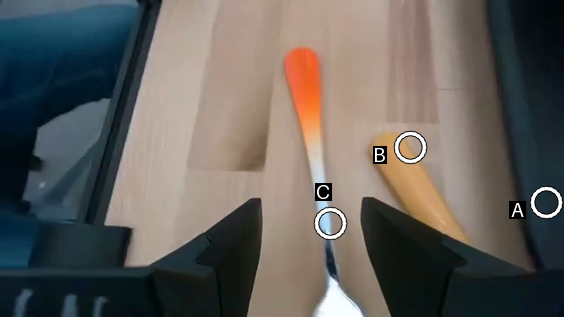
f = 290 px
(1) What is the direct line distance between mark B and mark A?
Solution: 60 mm
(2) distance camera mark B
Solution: 150 mm
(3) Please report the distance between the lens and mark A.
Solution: 121 mm
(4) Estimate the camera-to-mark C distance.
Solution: 146 mm
